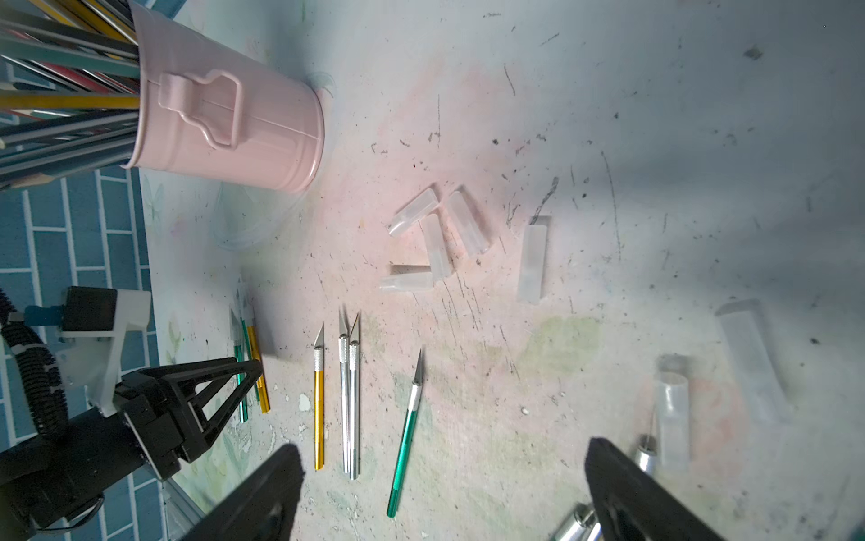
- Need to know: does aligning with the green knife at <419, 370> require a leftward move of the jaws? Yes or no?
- Yes.
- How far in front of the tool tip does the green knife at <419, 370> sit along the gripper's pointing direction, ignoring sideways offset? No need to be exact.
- I'd say 0.11 m.
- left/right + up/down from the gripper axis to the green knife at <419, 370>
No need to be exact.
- The gripper should go 0.01 m left and 0.07 m down.
